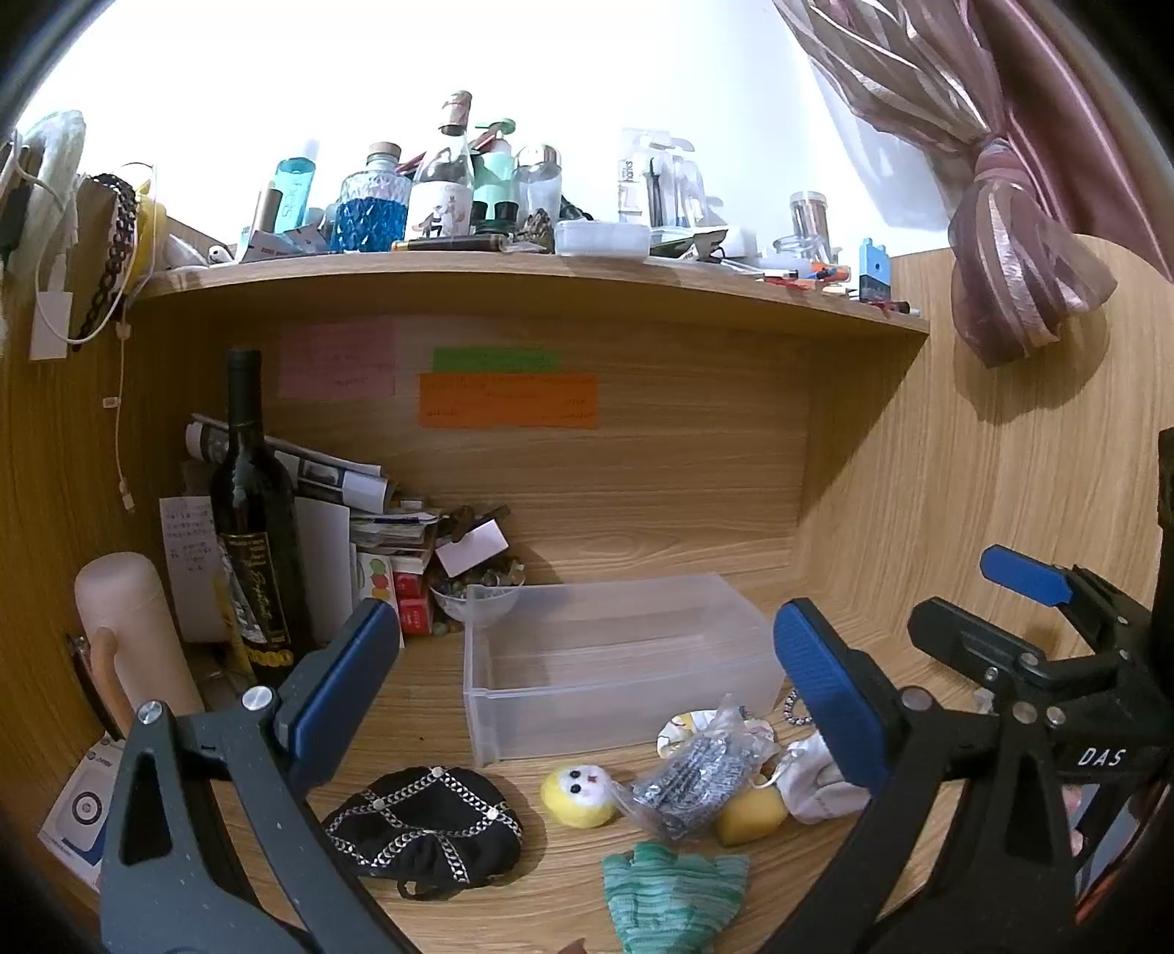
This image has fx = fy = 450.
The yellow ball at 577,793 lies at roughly 22.0 cm from the camera.
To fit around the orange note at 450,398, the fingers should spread 6.1 cm.
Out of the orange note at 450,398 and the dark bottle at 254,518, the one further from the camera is the orange note.
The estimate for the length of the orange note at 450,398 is 20.6 cm.
